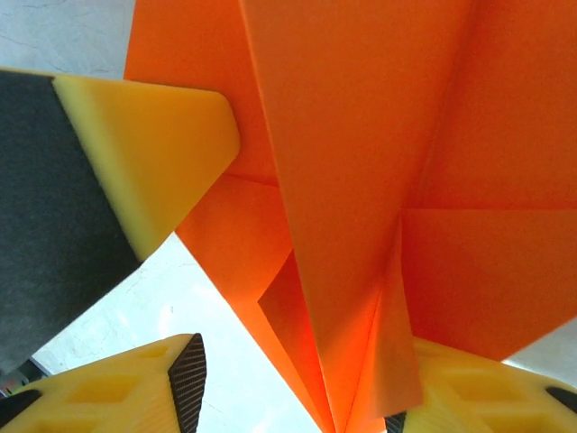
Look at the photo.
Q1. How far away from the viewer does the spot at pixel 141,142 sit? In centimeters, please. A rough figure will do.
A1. 6 cm

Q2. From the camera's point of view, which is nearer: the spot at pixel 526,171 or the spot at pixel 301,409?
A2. the spot at pixel 526,171

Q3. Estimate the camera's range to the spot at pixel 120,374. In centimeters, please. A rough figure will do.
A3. 7 cm

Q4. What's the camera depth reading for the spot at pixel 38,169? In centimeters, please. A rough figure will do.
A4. 6 cm

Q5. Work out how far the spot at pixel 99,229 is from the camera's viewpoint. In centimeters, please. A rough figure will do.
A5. 6 cm

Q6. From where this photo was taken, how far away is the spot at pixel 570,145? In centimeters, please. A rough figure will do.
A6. 7 cm

